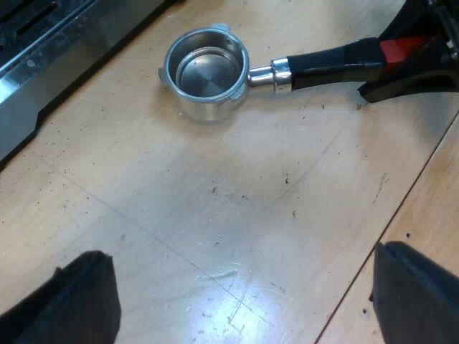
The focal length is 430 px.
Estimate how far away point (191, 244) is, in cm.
30.8
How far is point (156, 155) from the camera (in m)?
0.33
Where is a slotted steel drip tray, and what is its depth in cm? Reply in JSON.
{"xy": [54, 42], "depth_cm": 29.6}
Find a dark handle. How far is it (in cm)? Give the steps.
Location: (359, 61)
Endpoints: (291, 70), (384, 57)
Apparent size = √((384 − 291)² + (70 − 57)²) = 94 px
True size ≈ 6.9 cm
Depth = focal length × true size / apparent size = 430 × 6.9 / 94 = 31.6 cm
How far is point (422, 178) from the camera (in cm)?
35.5
